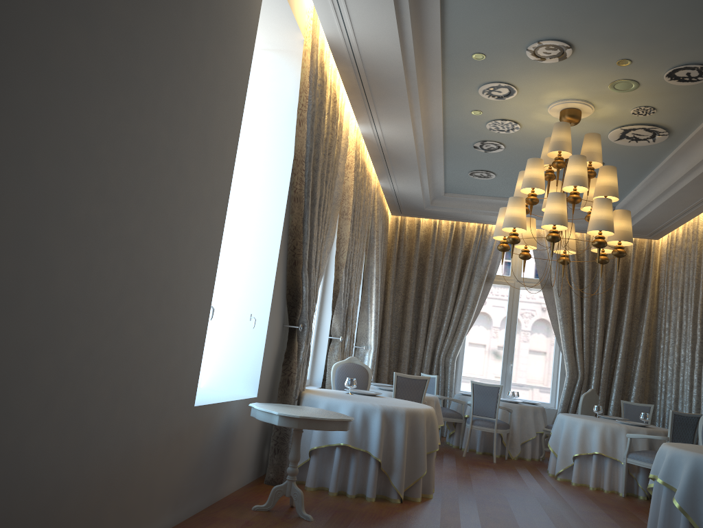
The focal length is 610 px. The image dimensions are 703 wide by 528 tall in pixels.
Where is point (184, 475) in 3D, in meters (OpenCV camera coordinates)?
(-1.10, 1.39, 4.02)

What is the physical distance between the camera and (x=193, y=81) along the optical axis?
11.7 feet

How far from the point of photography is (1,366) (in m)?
2.27

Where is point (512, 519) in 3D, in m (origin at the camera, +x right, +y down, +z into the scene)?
(1.43, 2.27, 5.41)

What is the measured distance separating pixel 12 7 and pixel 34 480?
6.05 ft

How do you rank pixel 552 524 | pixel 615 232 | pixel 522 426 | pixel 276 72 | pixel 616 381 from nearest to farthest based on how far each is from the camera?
pixel 552 524 < pixel 276 72 < pixel 615 232 < pixel 522 426 < pixel 616 381

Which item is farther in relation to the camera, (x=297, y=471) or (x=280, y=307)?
(x=280, y=307)

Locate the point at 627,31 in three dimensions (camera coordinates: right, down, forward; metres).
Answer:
(2.41, -2.02, 5.31)

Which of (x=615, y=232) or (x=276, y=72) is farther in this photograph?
(x=615, y=232)

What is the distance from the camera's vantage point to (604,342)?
11.0 metres

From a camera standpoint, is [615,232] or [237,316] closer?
[237,316]

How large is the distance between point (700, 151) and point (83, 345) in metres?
7.35

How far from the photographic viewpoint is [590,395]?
9431 millimetres

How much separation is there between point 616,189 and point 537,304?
1205 cm

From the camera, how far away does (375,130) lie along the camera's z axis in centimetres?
768

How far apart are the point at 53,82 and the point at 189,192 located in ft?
4.33

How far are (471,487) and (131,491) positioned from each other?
14.1 feet

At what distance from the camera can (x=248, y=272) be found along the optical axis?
560cm

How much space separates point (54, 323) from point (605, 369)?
10.3 m

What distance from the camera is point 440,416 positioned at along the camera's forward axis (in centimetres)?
852

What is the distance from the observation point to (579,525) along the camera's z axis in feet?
18.1

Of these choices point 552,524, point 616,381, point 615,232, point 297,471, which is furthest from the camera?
point 616,381

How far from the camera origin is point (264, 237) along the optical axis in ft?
18.5
